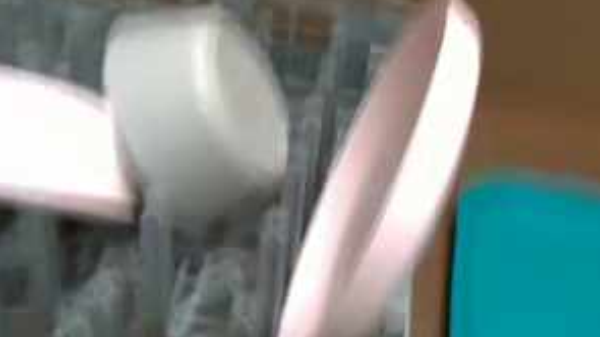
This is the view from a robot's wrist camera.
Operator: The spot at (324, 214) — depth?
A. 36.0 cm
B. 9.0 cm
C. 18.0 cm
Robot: A
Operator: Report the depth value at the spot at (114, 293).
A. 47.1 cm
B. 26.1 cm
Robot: B
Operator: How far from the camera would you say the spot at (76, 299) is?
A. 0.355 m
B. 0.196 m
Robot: A
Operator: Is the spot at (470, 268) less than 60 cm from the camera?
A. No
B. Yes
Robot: B
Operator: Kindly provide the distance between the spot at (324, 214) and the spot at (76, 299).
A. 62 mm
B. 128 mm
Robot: B
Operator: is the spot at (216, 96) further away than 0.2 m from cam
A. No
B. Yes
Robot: B
